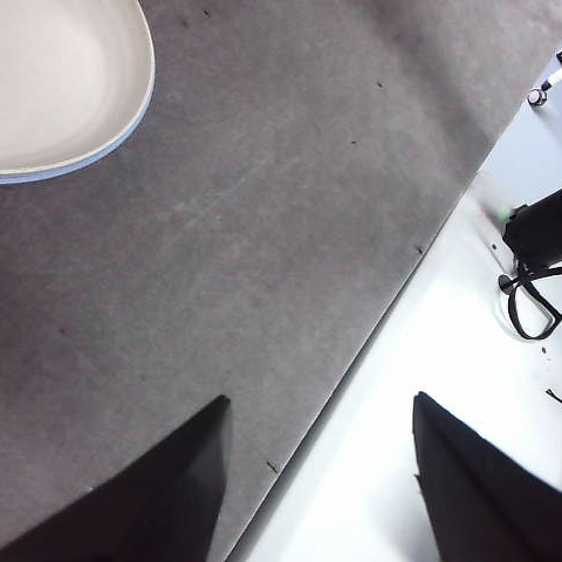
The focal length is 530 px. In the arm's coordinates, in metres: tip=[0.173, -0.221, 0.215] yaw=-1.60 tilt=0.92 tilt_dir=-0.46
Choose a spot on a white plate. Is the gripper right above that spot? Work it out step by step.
White plate: at (48, 79)
Going straight down, the gripper lands at: (145, 484)
Offset right in the picture ~ -0.091 m
Offset up in the picture ~ 0.219 m
Picture right, in the arm's axes = (cos(yaw), sin(yaw)) = (cos(-1.60), sin(-1.60)) = (-0.029, -1.000)
Picture up, in the arm's axes = (-sin(yaw), cos(yaw)) = (1.000, -0.029)
Move = offset right * picture right + offset up * picture up = -0.091 * (-0.029, -1.000) + 0.219 * (1.000, -0.029) = (0.222, 0.085) m
Goal = tip + move = (0.173, -0.221) + (0.222, 0.085) = (0.395, -0.136) m
Distance to move = sqrt(0.222**2 + 0.085**2) = 0.238 m
Lined up (within 0.02 m)? 0.238 >= 0.02, so no
